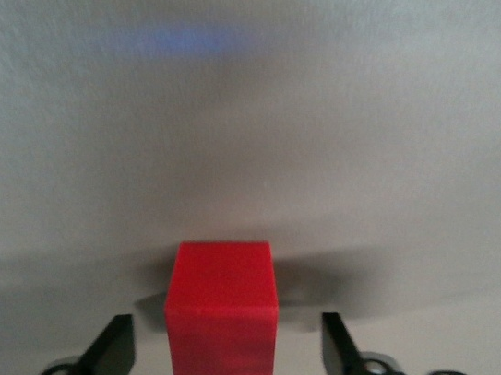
### Up or down from the gripper's aim in the wrist cam: how far to the red cube?
up: 3.0 cm

### Quick one: depth of the red cube?
11.3 cm

